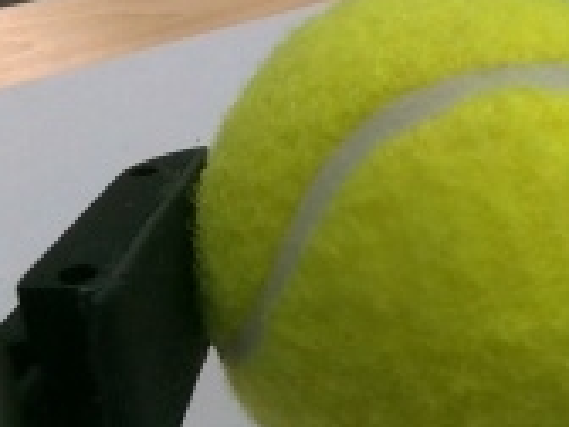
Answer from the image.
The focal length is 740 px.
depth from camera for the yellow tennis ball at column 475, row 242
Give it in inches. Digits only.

2.3

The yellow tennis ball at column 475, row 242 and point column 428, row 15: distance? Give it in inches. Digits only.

0.9

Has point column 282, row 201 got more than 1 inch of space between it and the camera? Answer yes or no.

Yes.

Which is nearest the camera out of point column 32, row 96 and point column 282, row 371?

point column 282, row 371

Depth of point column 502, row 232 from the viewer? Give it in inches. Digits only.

2.3

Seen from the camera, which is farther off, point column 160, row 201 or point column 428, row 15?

point column 160, row 201

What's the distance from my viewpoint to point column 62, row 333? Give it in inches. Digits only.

3.0

